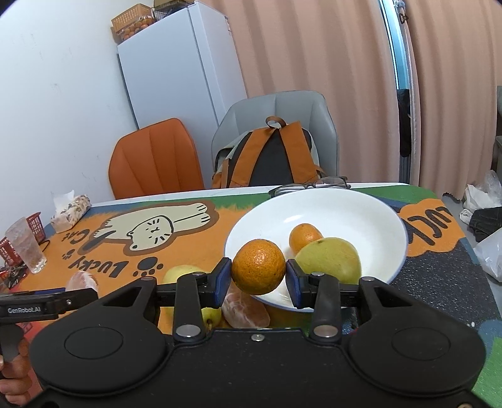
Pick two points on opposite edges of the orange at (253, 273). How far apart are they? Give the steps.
Real size: about 3.3 cm
Opposite edges: (242, 291), (274, 244)
Apparent size = sqrt((274 - 242)^2 + (291 - 244)^2) = 57 px
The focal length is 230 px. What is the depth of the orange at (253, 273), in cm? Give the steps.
Distance from the camera = focal length * real size / apparent size = 230 * 3.3 / 57 = 13.3 cm
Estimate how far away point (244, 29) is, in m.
1.15
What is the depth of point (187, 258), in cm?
32.5
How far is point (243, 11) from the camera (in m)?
1.08
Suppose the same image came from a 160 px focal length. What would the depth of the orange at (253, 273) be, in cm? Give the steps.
Distance from the camera = focal length * real size / apparent size = 160 * 3.3 / 57 = 9.3 cm
